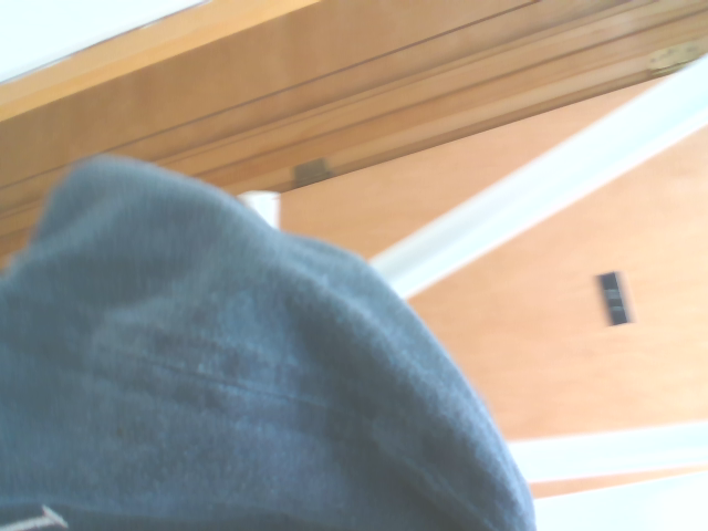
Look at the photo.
In this picture, how far from the camera is point (399,231)? Give it in feet.
4.4

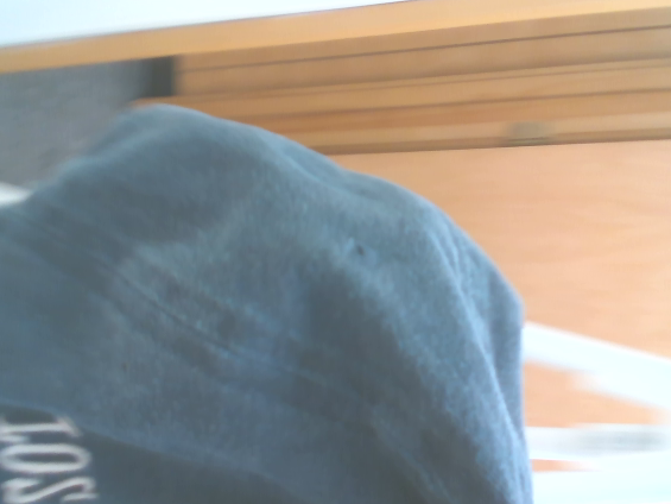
In this picture, how far from the camera is point (516,31)? Give it in feet.
4.7

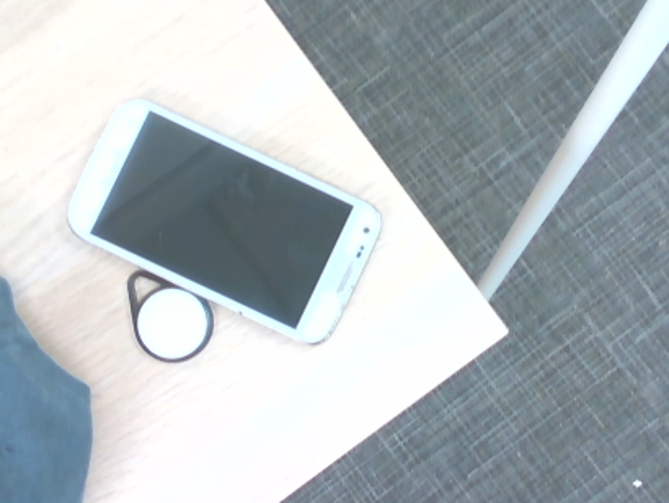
In this picture, how far from the camera is point (123,25)? Give it in feet.
1.4

